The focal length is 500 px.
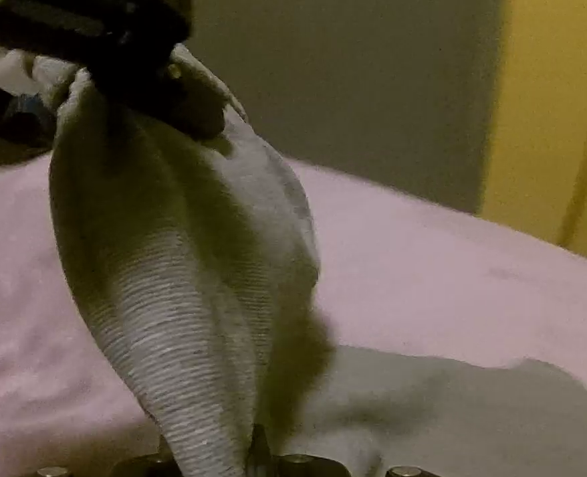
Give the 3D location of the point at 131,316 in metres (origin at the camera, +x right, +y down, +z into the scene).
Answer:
(-0.033, 0.015, 0.096)

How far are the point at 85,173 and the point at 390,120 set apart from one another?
1177 millimetres

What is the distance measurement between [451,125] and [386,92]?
17.7cm

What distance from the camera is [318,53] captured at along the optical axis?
4.022ft

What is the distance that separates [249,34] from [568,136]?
33.63 inches

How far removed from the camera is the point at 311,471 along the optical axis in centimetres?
9.0

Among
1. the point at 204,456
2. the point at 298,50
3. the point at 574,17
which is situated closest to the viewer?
the point at 204,456

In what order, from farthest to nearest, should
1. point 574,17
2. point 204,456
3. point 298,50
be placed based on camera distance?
point 298,50 > point 574,17 > point 204,456

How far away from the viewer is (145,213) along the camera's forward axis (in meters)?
0.105

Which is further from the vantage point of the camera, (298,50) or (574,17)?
(298,50)

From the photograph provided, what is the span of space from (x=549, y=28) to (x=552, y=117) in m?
0.197

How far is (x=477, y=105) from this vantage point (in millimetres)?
1083

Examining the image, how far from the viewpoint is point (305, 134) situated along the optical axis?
1350 millimetres

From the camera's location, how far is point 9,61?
1151 millimetres

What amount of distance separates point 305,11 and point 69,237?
124.4cm

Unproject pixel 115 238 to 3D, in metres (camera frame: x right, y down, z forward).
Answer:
(-0.038, -0.001, 0.101)

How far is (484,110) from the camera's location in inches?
42.45

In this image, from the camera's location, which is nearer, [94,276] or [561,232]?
[94,276]

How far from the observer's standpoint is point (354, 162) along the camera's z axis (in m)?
1.311

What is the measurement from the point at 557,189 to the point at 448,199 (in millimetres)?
292

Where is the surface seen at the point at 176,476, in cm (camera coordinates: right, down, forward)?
(-2.3, 4.8, 8.9)

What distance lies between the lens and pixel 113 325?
95 millimetres
